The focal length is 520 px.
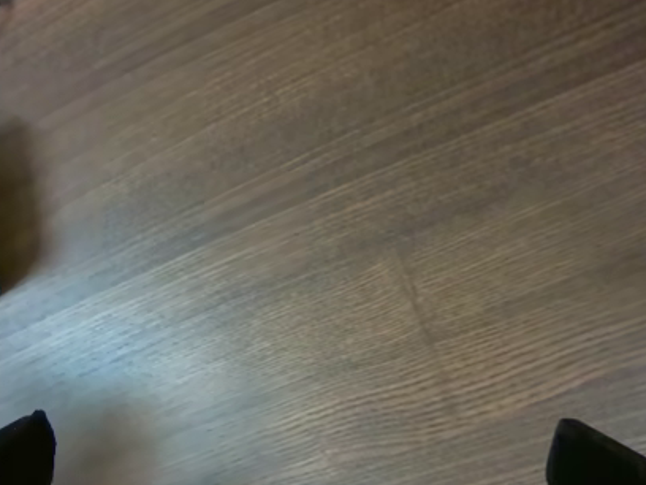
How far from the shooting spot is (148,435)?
1.004 feet

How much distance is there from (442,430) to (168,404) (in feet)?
0.526

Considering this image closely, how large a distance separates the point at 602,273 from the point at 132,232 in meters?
0.271

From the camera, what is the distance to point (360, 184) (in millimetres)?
296

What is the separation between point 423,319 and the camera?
0.279m

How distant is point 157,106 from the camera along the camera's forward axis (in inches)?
13.08

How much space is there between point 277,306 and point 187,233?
7.4 centimetres

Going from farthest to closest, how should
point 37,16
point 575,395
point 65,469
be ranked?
point 37,16
point 65,469
point 575,395

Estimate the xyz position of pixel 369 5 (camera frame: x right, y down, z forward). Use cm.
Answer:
(2.7, -14.0, 30.8)

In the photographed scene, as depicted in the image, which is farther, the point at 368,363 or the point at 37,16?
the point at 37,16

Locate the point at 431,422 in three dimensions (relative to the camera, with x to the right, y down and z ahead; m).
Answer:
(0.057, 0.095, 0.271)

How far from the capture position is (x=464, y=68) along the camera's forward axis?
0.290m

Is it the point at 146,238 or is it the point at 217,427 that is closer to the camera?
the point at 217,427

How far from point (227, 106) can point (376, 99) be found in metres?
0.093

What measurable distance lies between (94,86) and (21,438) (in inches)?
12.48

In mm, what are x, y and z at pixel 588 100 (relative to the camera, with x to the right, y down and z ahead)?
(138, -74, 274)

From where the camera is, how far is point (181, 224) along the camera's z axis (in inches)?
12.53

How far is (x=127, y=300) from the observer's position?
1.051 ft

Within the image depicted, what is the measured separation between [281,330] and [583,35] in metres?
0.228

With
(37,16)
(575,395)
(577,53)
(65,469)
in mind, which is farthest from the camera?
(37,16)

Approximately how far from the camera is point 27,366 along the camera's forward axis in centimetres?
33.1

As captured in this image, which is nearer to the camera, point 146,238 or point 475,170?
point 475,170

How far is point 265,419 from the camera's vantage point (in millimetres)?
291
